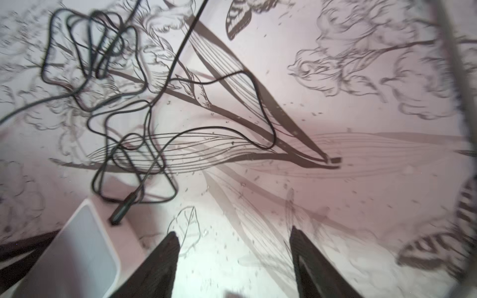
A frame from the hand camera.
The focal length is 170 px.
[request] Left or right: which way must the jaws travel to line up with the black plug?
[reply] left
[request] With 17 millimetres more along my pointing direction, would I still be short of the black plug?
[reply] yes
